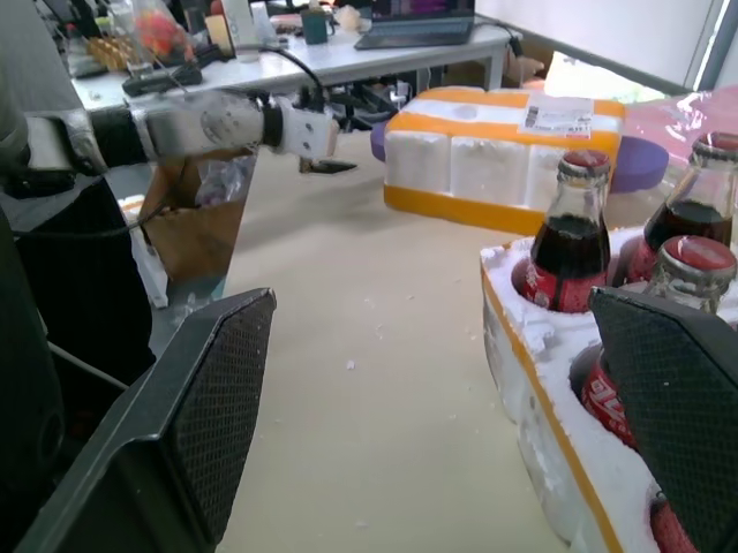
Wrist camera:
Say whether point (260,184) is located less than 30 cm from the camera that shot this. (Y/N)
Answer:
N
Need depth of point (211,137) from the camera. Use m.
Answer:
0.469 m or so.
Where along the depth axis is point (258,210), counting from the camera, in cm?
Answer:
61.9 cm, roughly.
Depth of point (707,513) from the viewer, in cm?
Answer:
Maybe 6.6 cm.
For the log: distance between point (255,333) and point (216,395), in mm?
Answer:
It's about 20 mm.
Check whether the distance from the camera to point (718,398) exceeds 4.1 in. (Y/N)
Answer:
N
